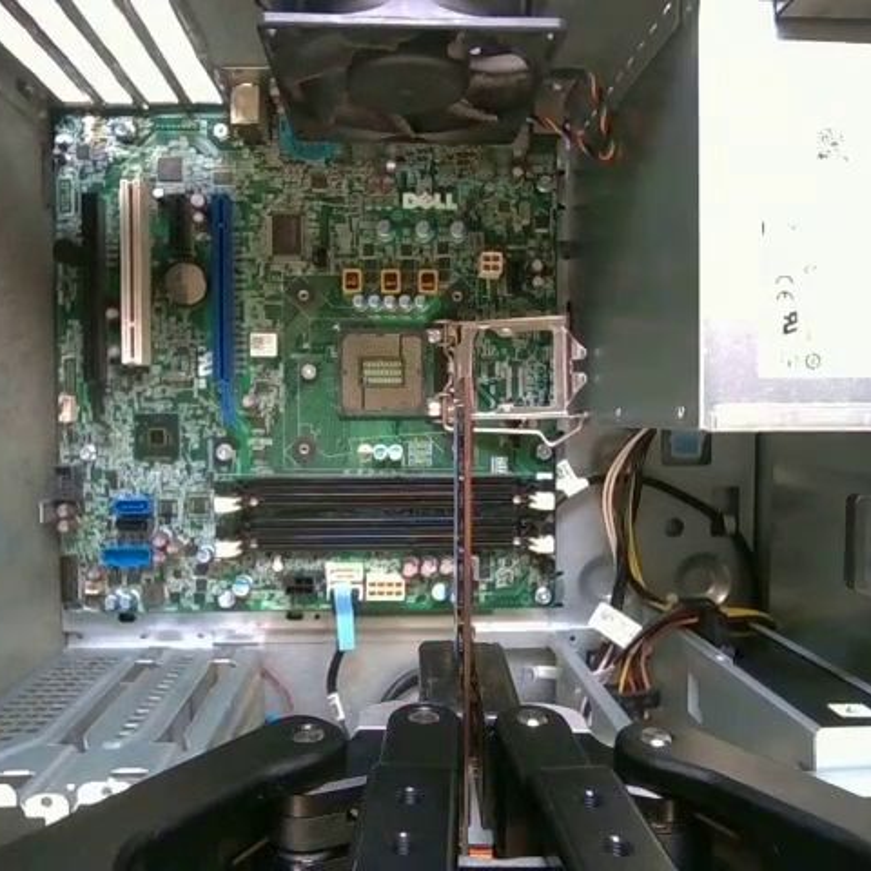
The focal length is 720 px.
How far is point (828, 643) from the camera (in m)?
0.29
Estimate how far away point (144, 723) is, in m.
0.27
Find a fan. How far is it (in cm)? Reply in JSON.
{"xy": [403, 71], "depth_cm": 24.1}
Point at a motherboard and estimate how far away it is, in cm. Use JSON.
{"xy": [262, 285], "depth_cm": 34.8}
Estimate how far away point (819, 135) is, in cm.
21.3
